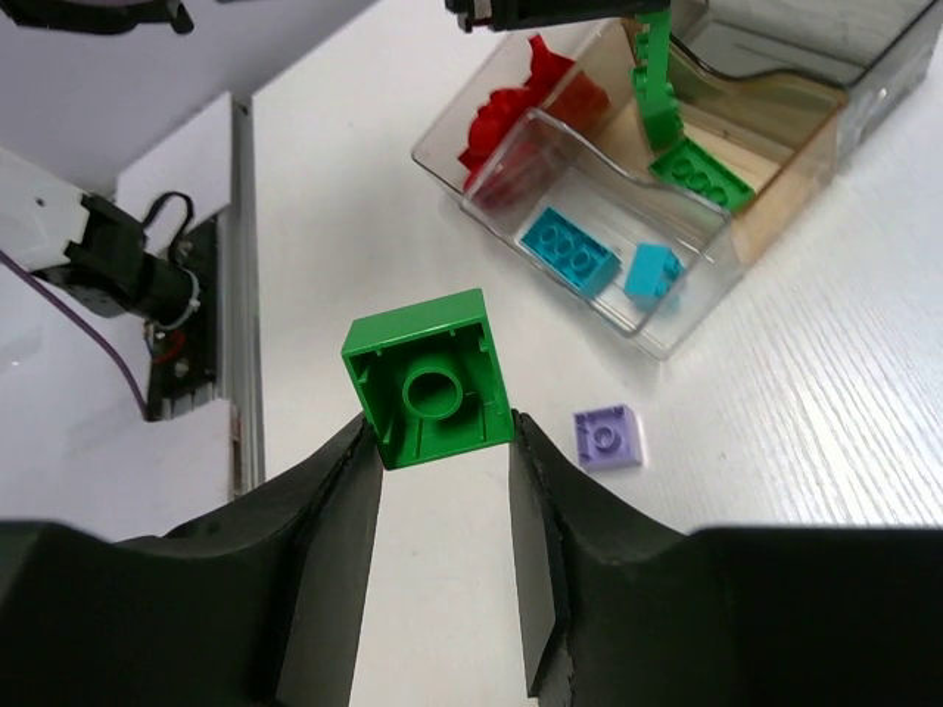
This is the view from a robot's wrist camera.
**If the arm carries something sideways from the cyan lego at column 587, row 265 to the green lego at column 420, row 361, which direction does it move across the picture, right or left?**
Left.

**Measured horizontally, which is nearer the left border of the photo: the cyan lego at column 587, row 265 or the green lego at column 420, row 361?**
The green lego.

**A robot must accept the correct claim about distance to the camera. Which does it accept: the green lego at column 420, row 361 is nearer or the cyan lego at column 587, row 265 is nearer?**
The green lego is nearer.

